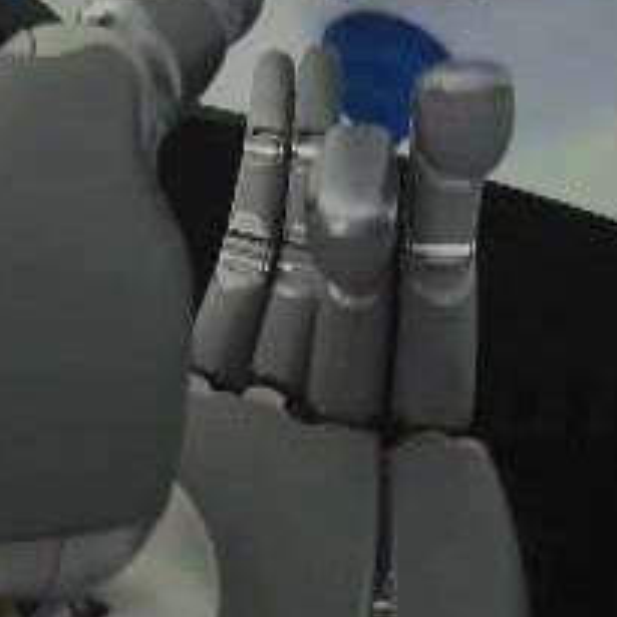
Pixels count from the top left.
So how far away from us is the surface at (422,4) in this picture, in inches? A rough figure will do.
5 inches
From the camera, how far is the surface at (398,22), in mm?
129 millimeters
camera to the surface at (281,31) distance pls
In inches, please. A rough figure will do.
7 inches
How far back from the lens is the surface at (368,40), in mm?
134 millimeters
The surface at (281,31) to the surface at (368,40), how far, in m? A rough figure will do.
0.05 meters
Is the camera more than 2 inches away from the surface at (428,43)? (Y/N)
Y
